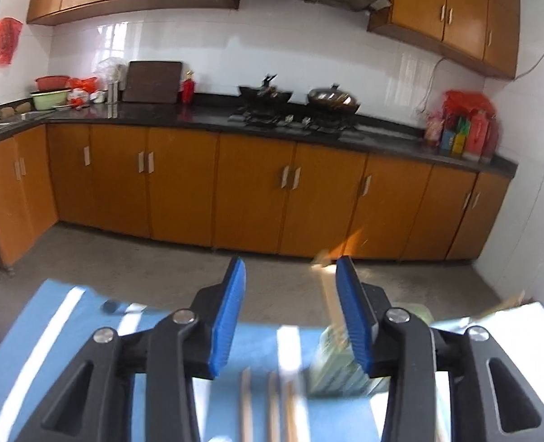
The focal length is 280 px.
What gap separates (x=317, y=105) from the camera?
55.90 inches

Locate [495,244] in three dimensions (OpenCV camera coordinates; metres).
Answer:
(1.596, 0.213, 1.511)

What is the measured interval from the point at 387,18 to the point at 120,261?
205.8 cm

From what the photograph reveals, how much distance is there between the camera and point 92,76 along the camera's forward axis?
156.2cm

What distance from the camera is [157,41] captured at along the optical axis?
58.60 inches

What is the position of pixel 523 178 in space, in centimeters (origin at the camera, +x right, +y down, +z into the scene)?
(166.5, -23.7, 125.9)

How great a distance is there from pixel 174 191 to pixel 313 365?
125.6 centimetres

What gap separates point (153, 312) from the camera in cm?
42.7

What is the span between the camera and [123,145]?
1270mm

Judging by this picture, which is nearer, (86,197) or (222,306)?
(222,306)

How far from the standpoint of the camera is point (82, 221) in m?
1.500

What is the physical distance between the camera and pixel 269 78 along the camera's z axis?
1.318 meters

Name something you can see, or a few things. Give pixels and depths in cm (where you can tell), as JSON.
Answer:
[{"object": "pale green perforated utensil holder", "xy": [338, 372], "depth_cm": 28.5}, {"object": "wooden chopstick", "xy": [327, 295]}, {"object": "blue striped cloth", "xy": [67, 345]}]

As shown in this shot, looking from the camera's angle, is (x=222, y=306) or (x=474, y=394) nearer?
(x=474, y=394)

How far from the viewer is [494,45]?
1.115 m

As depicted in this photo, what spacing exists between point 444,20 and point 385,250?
4.964 ft

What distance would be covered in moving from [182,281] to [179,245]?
0.320 metres
